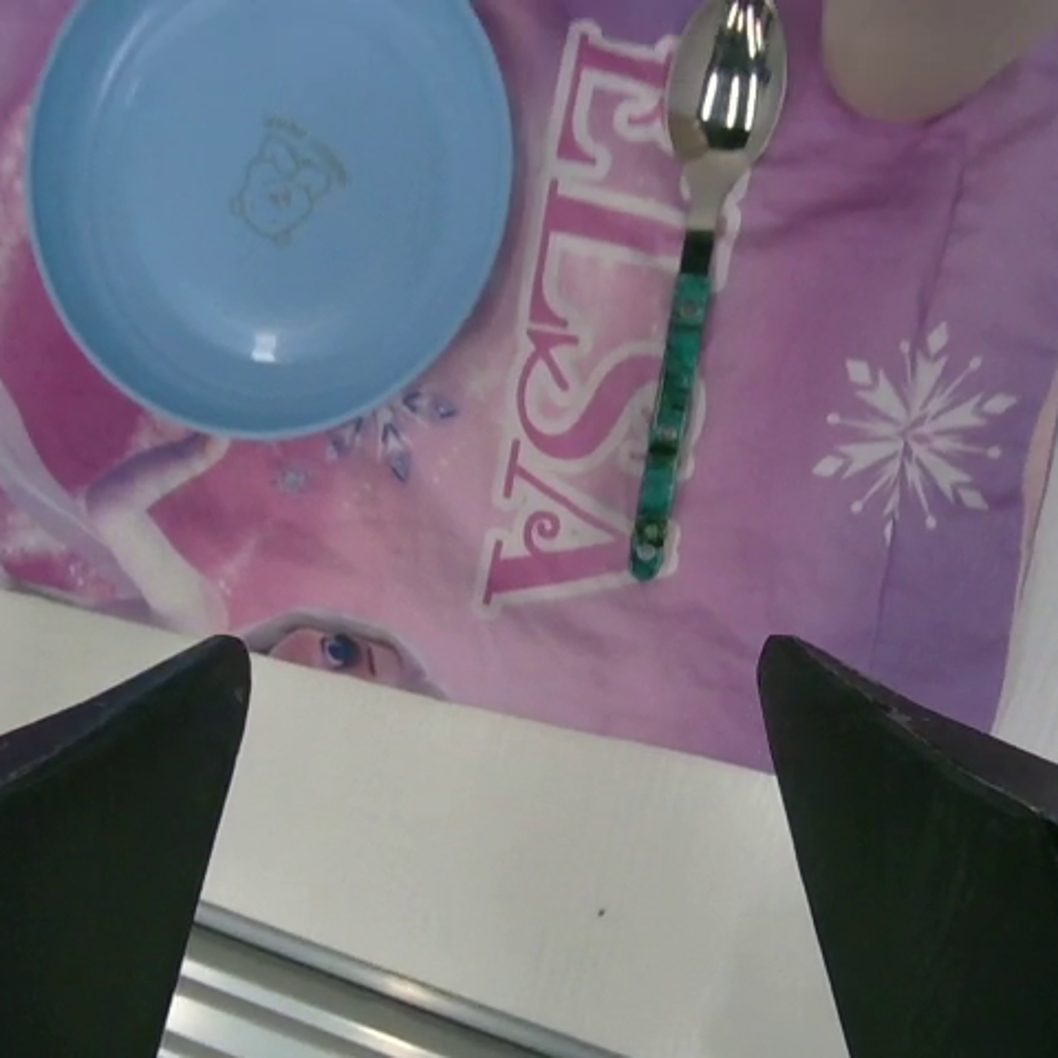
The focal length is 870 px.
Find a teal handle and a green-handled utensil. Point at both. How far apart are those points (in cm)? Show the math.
Teal handle: at (695, 287), depth ≈ 31.8 cm
Green-handled utensil: at (726, 89), depth ≈ 29.9 cm
Difference across the image ≈ 6.5 cm
Depth difference = 31.8 - 29.9 = 1.9 cm
Distance = √(difference across the image² + depth difference²) = √(6.5² + 1.9²) = 6.8 cm
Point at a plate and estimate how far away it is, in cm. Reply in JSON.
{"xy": [270, 181], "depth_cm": 34.5}
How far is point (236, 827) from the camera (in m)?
0.386
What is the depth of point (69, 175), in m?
0.351
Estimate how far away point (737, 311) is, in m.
0.318
